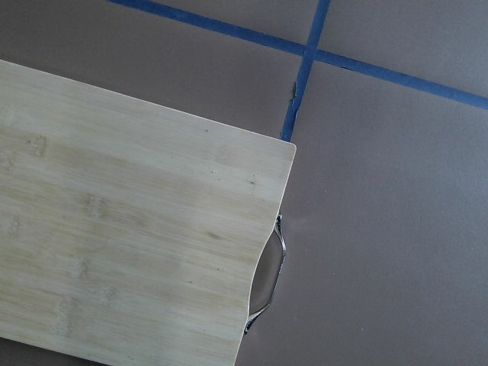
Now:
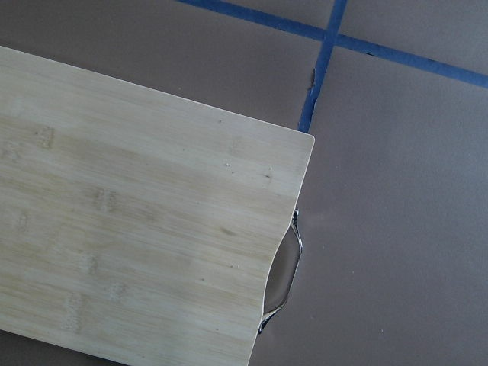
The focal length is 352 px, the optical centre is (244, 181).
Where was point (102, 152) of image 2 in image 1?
[93, 160]
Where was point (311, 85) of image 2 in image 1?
[292, 97]
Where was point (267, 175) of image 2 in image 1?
[251, 182]
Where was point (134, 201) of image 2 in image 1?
[124, 207]
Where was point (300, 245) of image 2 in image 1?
[284, 249]
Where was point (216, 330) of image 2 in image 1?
[204, 331]
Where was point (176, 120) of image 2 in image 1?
[165, 130]
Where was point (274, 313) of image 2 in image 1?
[259, 313]
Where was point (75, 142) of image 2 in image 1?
[67, 151]
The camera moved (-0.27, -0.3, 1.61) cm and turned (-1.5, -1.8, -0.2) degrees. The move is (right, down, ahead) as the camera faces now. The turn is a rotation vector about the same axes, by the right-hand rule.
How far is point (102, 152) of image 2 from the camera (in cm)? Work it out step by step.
Match in image 1: (93, 160)
Lens distortion: small
With the camera's turn undone = (93, 160) rotated by (1.5, 1.8, 0.2) degrees = (106, 151)
Disparity in x = 106 − 102 = 4 px, too small to triangulate
Estimated depth ≈ 30.3 cm
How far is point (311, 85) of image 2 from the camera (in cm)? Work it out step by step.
Match in image 1: (292, 97)
Lens distortion: small
With the camera's turn undone = (292, 97) rotated by (1.5, 1.8, 0.2) degrees = (304, 87)
Disparity in x = 304 − 311 = -7 px, too small to triangulate
Estimated depth ≈ 30.9 cm
